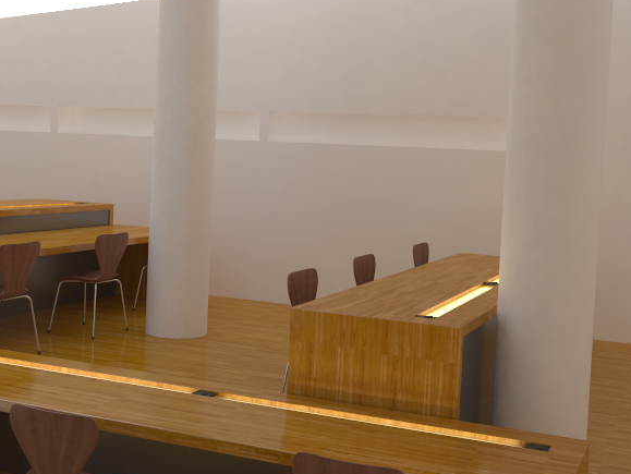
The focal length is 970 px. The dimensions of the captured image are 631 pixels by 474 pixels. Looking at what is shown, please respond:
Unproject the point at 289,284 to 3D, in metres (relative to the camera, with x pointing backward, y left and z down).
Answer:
(-4.76, 0.13, 0.23)

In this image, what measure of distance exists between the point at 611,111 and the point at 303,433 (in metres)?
4.49

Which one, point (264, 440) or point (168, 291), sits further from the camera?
point (168, 291)

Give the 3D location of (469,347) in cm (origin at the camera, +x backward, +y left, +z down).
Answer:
(-421, -66, 47)

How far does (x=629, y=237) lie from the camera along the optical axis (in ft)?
23.7

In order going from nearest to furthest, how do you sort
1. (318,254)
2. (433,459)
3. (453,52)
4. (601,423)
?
(433,459)
(601,423)
(453,52)
(318,254)

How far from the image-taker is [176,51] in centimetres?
638

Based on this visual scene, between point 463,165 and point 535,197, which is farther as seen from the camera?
point 463,165

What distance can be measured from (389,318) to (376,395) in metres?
0.33

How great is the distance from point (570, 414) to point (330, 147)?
4125mm

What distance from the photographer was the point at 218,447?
3555 millimetres

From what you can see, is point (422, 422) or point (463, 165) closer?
point (422, 422)

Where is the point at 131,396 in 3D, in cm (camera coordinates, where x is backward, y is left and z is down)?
(-409, 78, 67)

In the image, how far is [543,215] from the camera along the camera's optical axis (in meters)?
4.26

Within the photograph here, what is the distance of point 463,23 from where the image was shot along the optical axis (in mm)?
7574

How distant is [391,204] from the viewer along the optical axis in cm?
788

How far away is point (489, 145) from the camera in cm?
778

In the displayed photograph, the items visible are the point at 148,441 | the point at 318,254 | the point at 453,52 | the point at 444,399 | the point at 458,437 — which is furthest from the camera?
the point at 318,254

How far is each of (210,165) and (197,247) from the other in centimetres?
57

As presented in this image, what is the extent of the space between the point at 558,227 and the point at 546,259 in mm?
152

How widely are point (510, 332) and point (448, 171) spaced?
11.3 feet

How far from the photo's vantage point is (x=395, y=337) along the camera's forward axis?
410 centimetres

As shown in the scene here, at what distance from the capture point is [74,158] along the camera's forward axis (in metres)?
9.00
